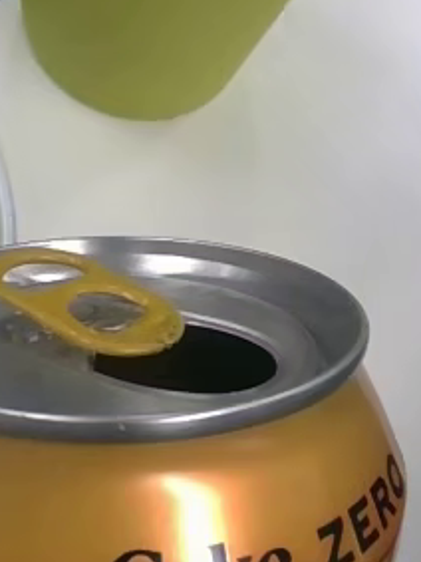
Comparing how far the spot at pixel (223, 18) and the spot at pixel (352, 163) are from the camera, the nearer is the spot at pixel (223, 18).
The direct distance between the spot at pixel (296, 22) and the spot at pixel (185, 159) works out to 15 centimetres.
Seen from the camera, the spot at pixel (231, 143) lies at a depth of 56 centimetres.
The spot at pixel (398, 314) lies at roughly 55 centimetres from the camera.
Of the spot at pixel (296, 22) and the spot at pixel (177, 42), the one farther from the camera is the spot at pixel (296, 22).
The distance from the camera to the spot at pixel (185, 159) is 54 centimetres.
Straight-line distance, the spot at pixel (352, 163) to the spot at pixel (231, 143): 9 centimetres.
